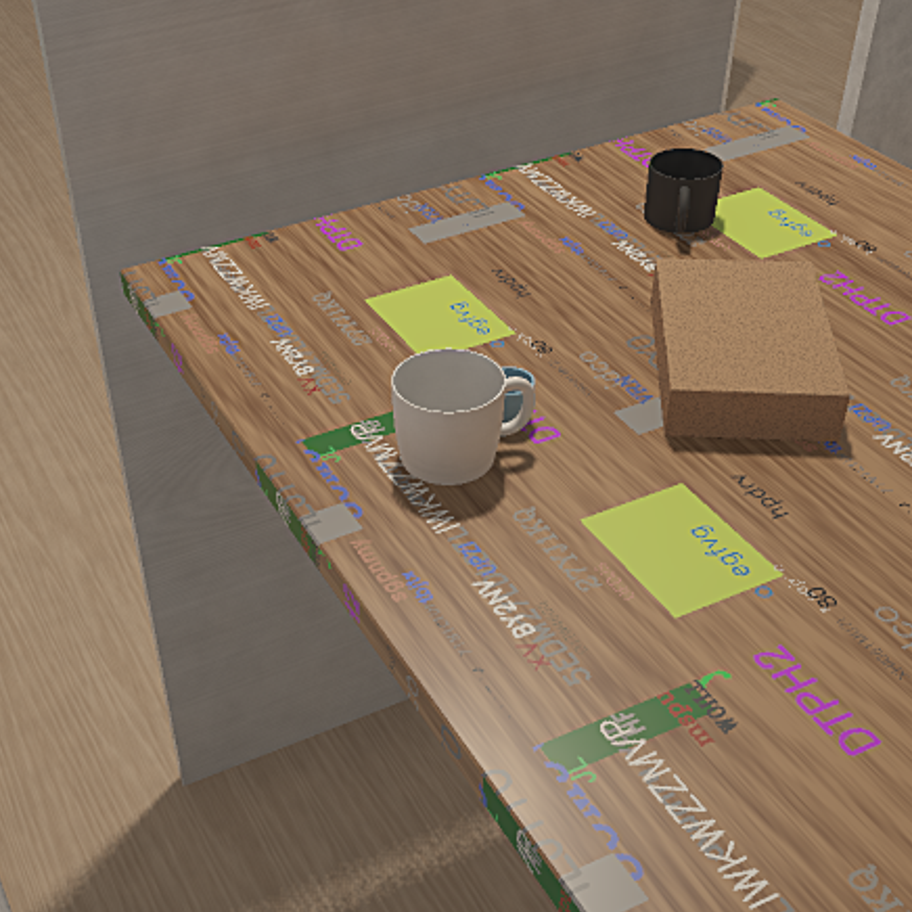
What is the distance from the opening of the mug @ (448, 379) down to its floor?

approximately 7.2 centimeters

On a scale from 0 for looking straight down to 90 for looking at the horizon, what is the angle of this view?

approximately 53 degrees

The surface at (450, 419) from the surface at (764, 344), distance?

approximately 29.3 centimeters

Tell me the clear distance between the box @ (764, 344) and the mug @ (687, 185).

approximately 10.1 centimeters

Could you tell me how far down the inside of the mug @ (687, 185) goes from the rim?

approximately 5.0 centimeters

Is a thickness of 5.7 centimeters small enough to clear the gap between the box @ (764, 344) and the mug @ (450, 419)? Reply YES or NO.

YES

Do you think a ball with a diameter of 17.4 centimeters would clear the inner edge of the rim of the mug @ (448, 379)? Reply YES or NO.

NO

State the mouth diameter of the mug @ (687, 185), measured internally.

approximately 7.0 centimeters

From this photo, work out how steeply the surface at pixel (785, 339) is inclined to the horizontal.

approximately 0 degrees

